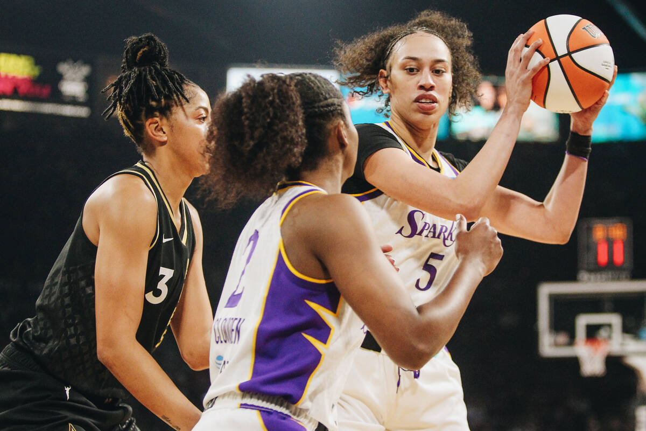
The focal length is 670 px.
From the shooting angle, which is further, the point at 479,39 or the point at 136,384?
the point at 479,39

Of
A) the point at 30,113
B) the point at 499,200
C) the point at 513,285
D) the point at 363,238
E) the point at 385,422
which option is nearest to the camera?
the point at 363,238

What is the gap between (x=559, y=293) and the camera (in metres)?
11.3

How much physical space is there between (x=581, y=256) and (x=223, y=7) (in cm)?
745

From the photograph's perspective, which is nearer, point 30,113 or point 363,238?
point 363,238

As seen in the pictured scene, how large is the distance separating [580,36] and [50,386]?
2288 millimetres

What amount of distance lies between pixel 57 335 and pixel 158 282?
363 mm

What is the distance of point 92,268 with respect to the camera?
2.25 meters

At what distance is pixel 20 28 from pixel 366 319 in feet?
36.7

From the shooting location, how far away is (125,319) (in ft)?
7.07

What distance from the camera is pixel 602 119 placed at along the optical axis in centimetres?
1131

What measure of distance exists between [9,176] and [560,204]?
10.6m

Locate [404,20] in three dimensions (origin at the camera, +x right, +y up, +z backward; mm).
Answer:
(1475, 3542, -12258)

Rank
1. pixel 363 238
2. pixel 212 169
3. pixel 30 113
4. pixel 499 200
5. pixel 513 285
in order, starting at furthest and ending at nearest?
pixel 513 285 → pixel 30 113 → pixel 499 200 → pixel 212 169 → pixel 363 238

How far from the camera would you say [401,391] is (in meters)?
2.41

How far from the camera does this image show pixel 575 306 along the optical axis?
36.4 feet

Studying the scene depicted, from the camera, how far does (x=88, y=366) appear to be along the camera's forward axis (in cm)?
221

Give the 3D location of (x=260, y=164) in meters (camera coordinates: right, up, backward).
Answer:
(-0.16, 0.13, -1.67)

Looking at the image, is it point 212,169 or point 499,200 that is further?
point 499,200

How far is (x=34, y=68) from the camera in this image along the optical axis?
9992 mm

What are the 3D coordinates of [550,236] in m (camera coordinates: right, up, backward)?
(0.96, -0.09, -2.86)

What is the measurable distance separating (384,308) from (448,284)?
280mm

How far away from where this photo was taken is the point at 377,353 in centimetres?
241
